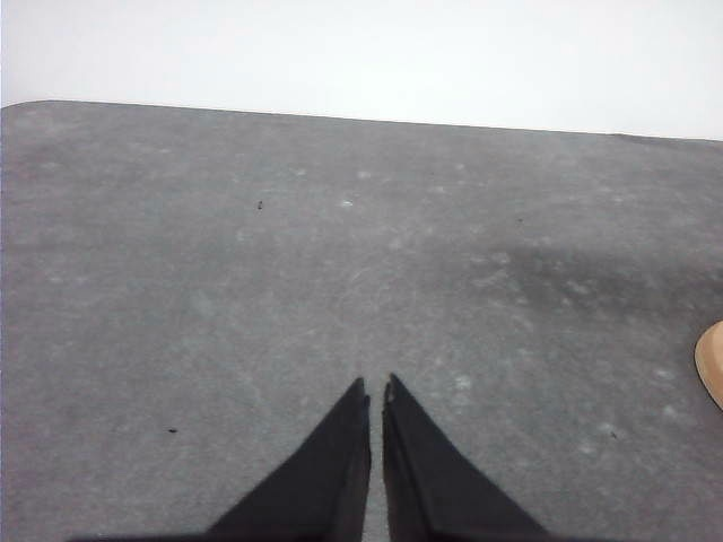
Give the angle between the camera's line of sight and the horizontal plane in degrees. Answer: 33
